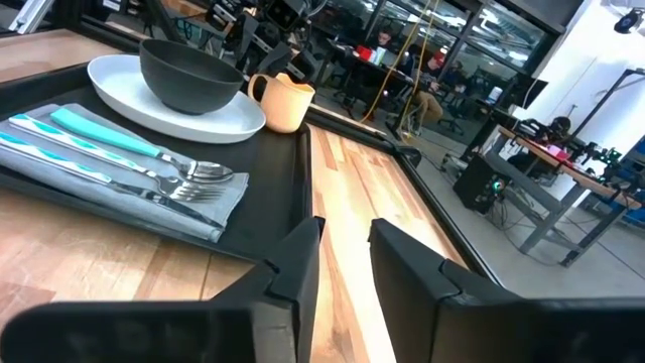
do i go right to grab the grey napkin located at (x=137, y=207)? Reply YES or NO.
NO
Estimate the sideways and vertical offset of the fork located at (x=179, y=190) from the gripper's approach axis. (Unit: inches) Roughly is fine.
Aligning the claw with the fork located at (x=179, y=190) in the gripper frame takes 6 inches left and 3 inches down.
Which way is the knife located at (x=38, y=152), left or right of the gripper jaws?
Should be left.
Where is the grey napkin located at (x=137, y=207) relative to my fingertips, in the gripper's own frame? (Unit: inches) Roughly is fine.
The gripper should go 7 inches left, 3 inches down and 7 inches forward.
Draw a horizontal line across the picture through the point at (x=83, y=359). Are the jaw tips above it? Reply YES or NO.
YES.
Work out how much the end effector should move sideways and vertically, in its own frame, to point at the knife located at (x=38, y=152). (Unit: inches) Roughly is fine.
In the gripper frame, pointing the fingers straight at the knife located at (x=38, y=152) calls for a shift of 11 inches left and 1 inch down.
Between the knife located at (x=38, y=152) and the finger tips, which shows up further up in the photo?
The knife located at (x=38, y=152) is further up in the photo.
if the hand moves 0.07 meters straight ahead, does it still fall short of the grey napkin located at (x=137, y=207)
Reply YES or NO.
YES
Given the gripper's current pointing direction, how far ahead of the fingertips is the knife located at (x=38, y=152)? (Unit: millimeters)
191 millimeters in the pointing direction.
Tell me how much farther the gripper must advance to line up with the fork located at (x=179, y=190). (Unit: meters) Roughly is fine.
0.22 meters from the fingertips.
